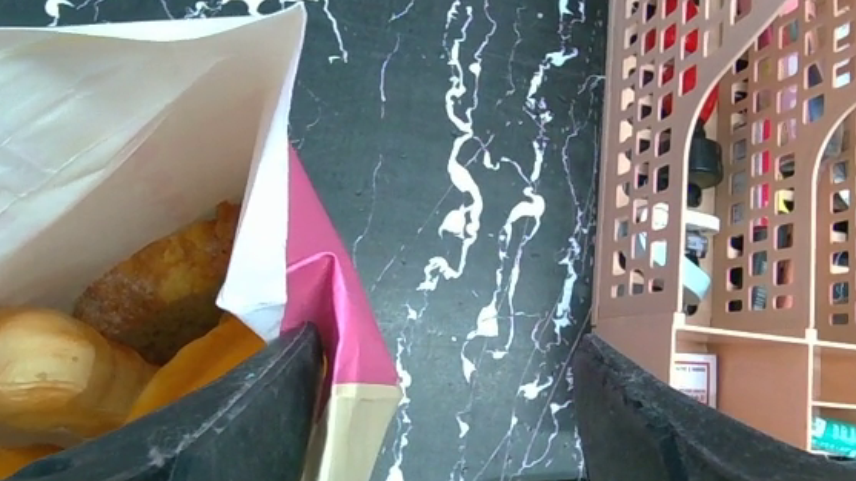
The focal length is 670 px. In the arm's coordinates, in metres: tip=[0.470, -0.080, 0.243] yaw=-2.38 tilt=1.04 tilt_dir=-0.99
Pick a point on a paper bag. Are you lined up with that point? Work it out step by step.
Paper bag: at (45, 143)
Going straight down, the gripper lands at: (336, 353)
Offset right in the image ≈ -0.104 m
Offset up in the image ≈ 0.062 m
Image right, in the arm's axes = (cos(yaw), sin(yaw)) = (cos(-2.38), sin(-2.38)) = (-0.724, -0.690)
Image up, in the arm's axes = (-sin(yaw), cos(yaw)) = (0.690, -0.724)
Move = offset right × image right + offset up × image up = -0.104 × (-0.724, -0.690) + 0.062 × (0.690, -0.724) = (0.118, 0.027) m
Goal = tip + move = (0.470, -0.080) + (0.118, 0.027) = (0.588, -0.053) m
Length of the move = √(0.118² + 0.027²) = 0.121 m
Lined up (within 0.02 m)? 0.121 ≥ 0.02, so no
